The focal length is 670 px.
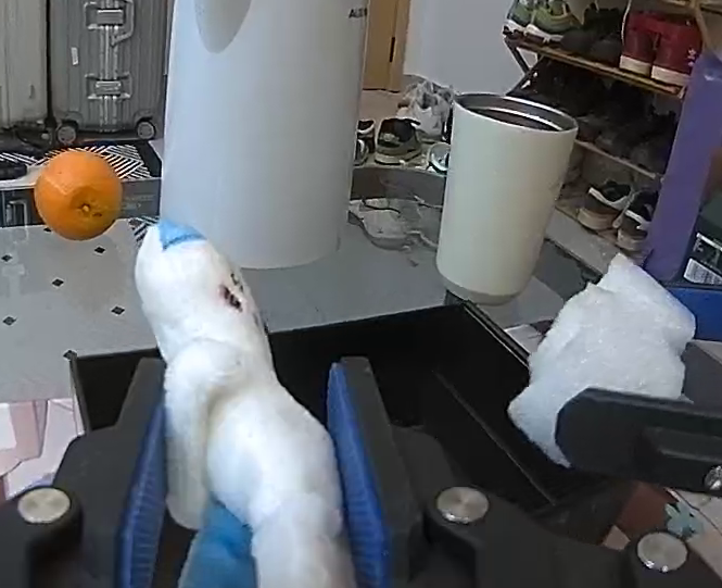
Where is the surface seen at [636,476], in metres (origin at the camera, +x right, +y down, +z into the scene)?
(0.061, 0.041, 0.134)

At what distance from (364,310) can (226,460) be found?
33.2 centimetres

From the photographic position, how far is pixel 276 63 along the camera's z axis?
1.304ft

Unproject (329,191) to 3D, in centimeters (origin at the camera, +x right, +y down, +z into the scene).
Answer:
(-2.2, -7.3, 47.2)

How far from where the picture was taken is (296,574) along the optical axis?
0.280 ft

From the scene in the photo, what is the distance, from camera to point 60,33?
1643mm

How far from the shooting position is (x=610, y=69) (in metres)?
1.568

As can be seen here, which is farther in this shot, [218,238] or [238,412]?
[218,238]

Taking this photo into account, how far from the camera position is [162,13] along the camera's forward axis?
68.77 inches

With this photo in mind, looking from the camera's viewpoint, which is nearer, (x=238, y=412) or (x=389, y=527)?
(x=389, y=527)

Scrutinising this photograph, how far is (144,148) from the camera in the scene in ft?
6.228

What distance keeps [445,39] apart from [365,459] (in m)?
2.627

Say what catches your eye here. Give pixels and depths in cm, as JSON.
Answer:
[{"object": "black box", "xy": [106, 373], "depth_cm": 22.8}, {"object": "cream cup", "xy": [503, 196], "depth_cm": 41.5}, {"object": "white kettle", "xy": [265, 96], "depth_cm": 40.8}]

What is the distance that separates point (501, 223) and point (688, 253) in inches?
47.54

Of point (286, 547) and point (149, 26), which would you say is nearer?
point (286, 547)

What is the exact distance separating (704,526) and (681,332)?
0.525 ft

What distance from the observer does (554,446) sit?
0.491 feet

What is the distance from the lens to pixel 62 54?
1.678 metres
